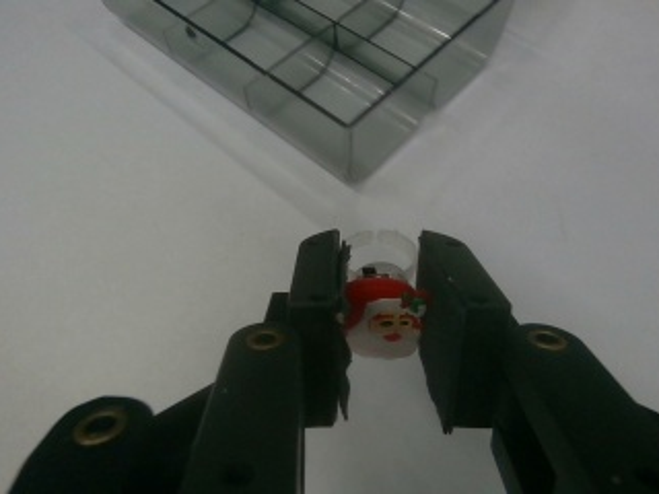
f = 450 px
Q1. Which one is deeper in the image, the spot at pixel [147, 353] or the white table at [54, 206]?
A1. The white table at [54, 206]

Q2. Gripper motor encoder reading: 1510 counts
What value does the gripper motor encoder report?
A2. 1510 counts

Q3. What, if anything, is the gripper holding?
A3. A small Santa ring

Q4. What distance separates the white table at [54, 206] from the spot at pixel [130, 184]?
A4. 35 millimetres

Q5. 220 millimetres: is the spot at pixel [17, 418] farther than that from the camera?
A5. No

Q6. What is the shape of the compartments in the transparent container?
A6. Rectangular

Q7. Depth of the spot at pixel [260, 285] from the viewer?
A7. 184 millimetres

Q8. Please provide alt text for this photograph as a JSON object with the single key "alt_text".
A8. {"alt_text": "A dark robotic gripper holds a small Santa ring above a white surface, near a clear compartmented container."}

